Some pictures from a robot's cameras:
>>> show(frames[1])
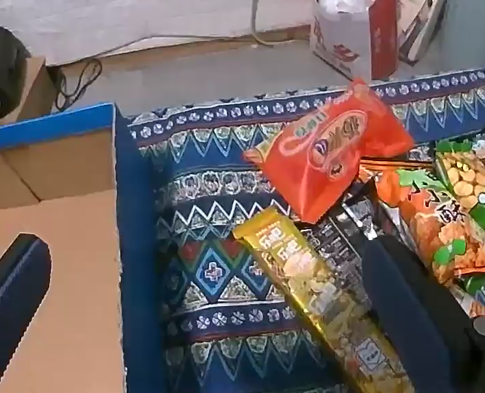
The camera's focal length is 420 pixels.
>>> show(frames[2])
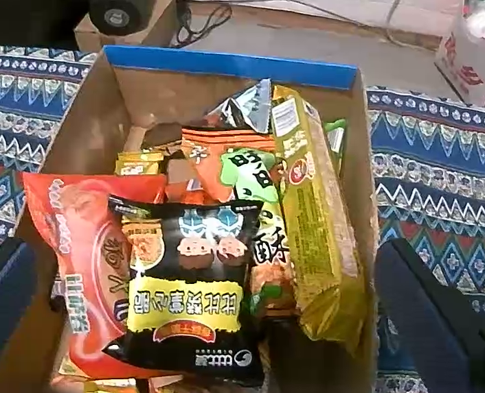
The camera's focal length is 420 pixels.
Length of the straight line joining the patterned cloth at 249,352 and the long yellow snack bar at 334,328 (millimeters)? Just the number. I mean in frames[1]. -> 67
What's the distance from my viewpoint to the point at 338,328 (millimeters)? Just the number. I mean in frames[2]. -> 212
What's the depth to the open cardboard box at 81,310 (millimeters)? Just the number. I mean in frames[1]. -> 353
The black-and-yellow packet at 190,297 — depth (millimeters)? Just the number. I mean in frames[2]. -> 220
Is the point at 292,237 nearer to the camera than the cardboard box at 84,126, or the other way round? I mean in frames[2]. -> point at 292,237
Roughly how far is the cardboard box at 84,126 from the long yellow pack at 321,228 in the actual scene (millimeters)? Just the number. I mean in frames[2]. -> 211
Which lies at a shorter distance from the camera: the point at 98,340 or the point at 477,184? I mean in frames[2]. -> point at 98,340
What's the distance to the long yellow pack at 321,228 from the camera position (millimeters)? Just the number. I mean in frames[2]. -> 246
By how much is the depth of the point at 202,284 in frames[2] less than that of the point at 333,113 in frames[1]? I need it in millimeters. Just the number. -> 152
